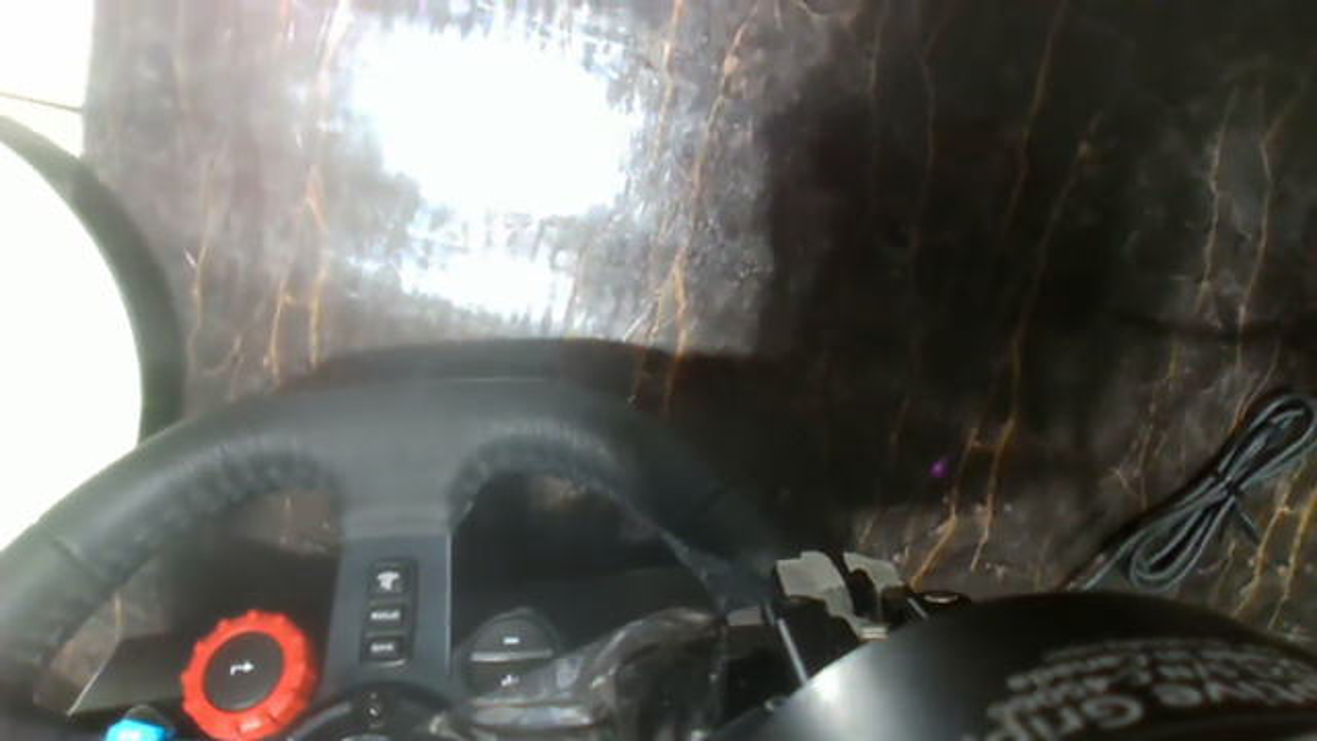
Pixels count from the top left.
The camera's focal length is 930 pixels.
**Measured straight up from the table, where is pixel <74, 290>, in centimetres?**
about 2.5 centimeters

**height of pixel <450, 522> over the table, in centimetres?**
about 10.8 centimeters

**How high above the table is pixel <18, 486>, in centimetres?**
about 1.6 centimeters

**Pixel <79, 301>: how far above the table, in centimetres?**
about 2.5 centimeters

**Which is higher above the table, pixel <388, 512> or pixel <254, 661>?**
pixel <254, 661>

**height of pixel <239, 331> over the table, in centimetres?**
about 0.0 centimeters

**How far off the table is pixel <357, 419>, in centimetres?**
about 9.3 centimeters

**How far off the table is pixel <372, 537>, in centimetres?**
about 11.0 centimeters

